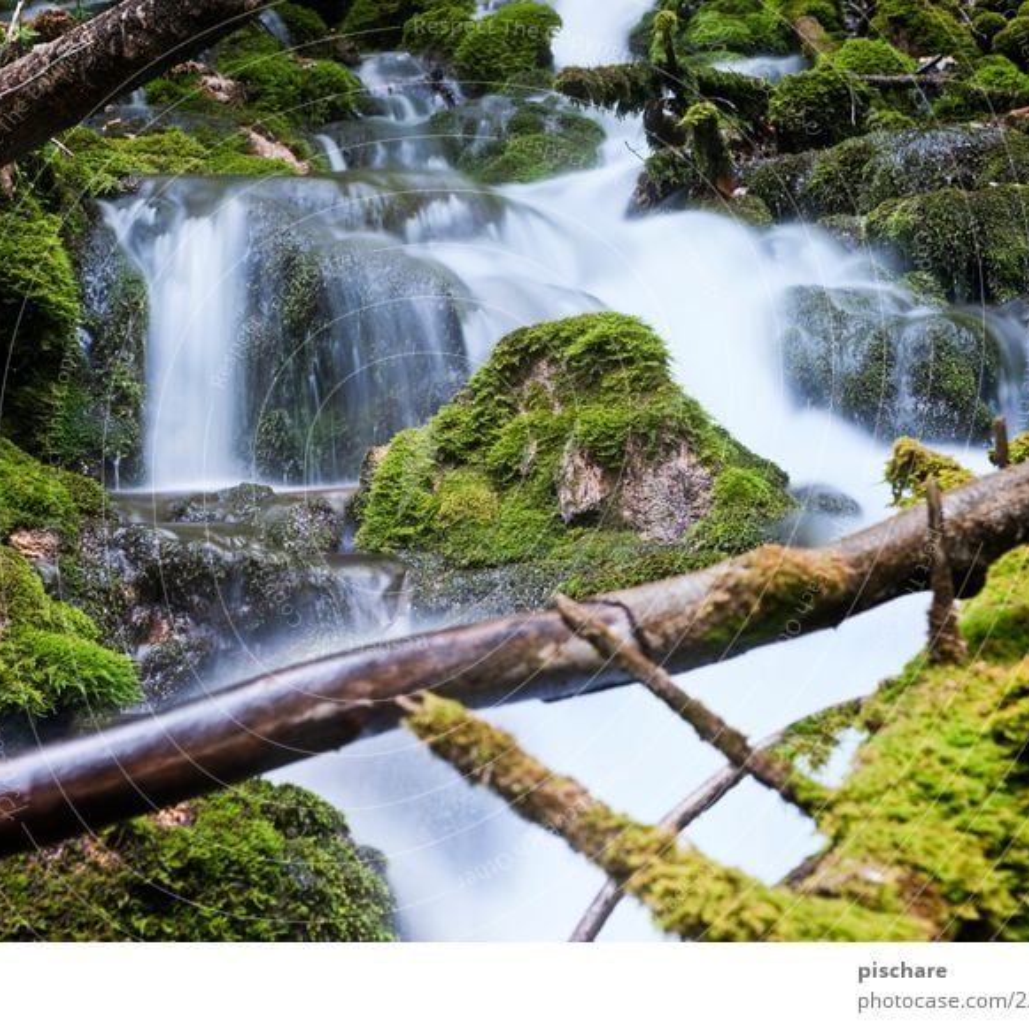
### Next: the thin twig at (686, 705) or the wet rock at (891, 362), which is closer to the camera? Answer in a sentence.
The thin twig is in front.

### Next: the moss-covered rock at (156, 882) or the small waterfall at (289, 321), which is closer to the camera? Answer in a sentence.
The moss-covered rock is in front.

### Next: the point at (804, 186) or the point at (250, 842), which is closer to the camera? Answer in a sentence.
The point at (250, 842) is in front.

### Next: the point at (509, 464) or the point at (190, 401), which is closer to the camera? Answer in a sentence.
The point at (509, 464) is in front.

